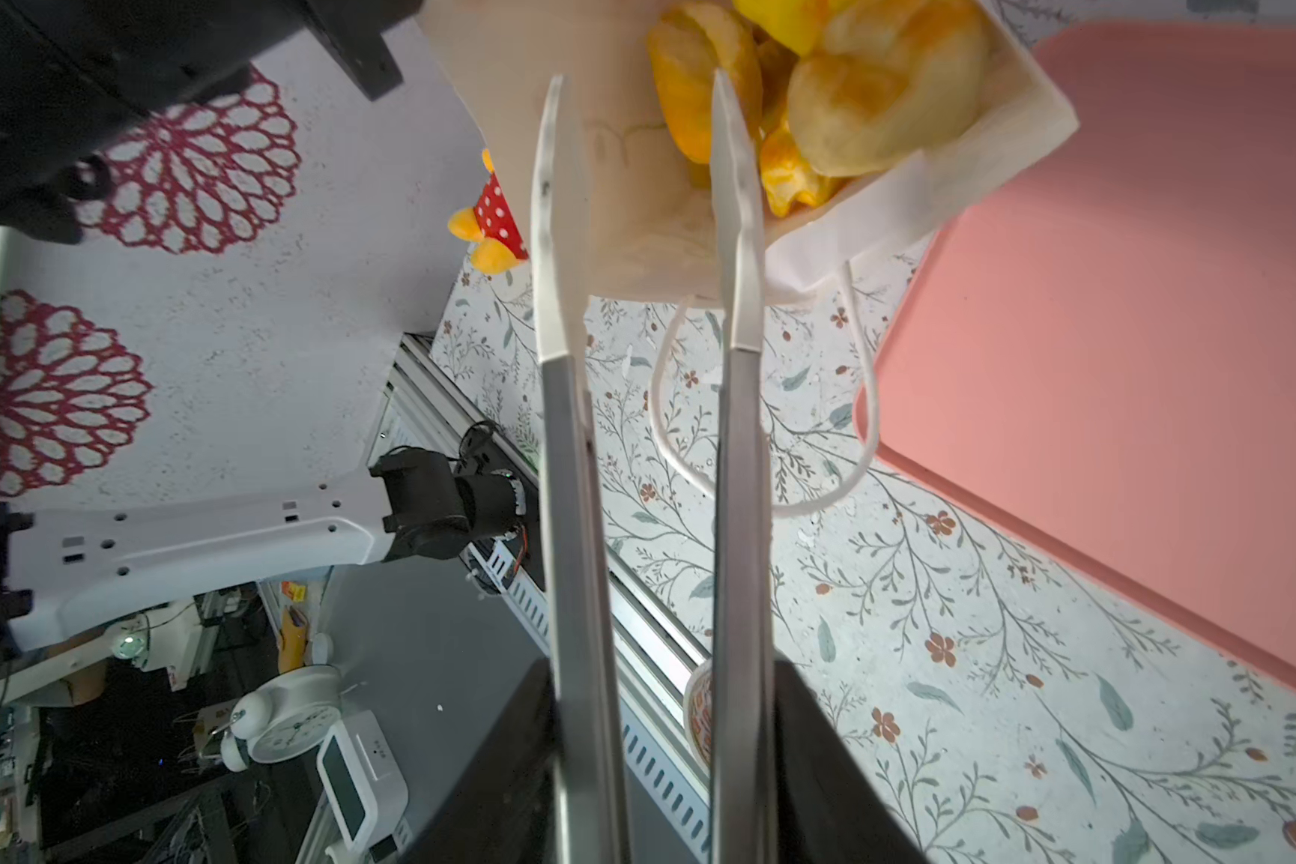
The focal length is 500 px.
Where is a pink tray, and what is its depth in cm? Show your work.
Location: (1136, 350)
Endpoints: (1132, 23), (1132, 599)
Apparent span = 599 − 23 = 576 px
Real span ≈ 30.1 cm
Distance = focal length × real span / apparent span = 500 × 30.1 / 576 = 26.1 cm
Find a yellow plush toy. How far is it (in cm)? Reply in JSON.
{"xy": [482, 225], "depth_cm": 53.0}
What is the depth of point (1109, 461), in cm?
27.8
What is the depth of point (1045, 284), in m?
0.299
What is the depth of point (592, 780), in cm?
7.2
